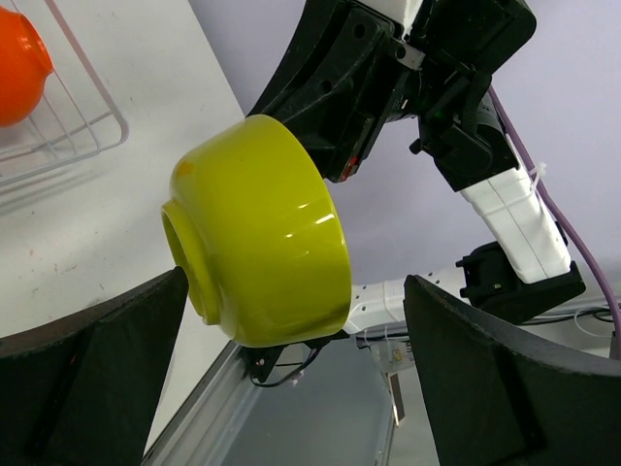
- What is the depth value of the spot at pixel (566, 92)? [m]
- Maybe 0.617 meters.
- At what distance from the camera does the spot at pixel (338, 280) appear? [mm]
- It's roughly 144 millimeters from the lens.
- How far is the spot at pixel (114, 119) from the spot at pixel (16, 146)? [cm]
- My estimate is 13.5 centimeters.
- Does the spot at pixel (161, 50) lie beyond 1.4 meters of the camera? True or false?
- False.
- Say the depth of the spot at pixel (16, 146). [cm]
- It's 38.7 centimeters away.
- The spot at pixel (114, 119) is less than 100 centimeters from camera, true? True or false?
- True.
